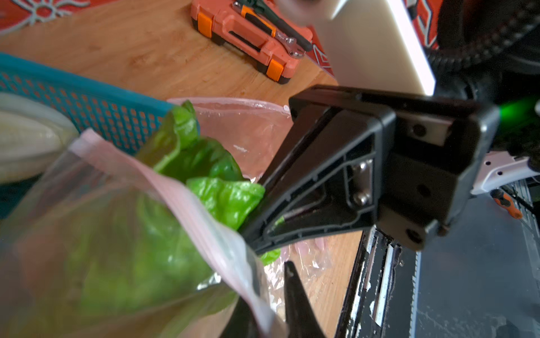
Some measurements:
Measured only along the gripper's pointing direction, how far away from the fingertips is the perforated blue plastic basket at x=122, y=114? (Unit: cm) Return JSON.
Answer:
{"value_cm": 18.2}
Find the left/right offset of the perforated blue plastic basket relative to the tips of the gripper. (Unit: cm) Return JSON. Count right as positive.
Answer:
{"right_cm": -19.4}
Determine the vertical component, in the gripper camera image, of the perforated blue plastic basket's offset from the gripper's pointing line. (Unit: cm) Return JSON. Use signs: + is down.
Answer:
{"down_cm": -3.1}
